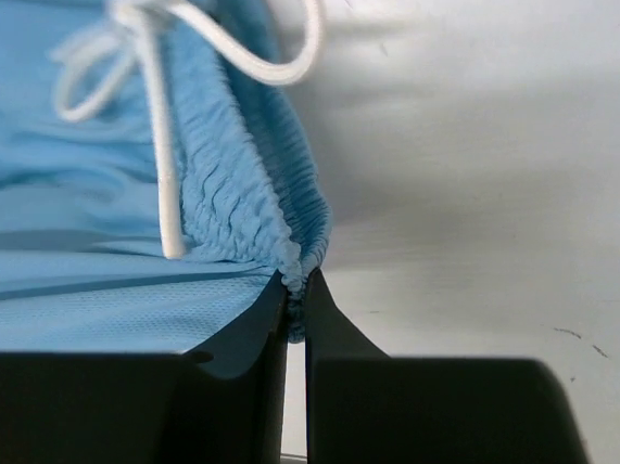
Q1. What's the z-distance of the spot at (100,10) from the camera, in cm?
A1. The spot at (100,10) appears at a camera distance of 23.4 centimetres.

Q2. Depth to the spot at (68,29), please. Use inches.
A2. The spot at (68,29) lies at roughly 9.6 inches from the camera.

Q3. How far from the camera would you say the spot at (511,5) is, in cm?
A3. The spot at (511,5) is at a depth of 18.6 centimetres.

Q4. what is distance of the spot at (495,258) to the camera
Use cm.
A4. In this image, the depth of the spot at (495,258) is roughly 24.2 centimetres.

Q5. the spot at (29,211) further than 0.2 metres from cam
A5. yes

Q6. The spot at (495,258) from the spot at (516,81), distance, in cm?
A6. The segment joining the spot at (495,258) and the spot at (516,81) has a length of 9.7 centimetres.

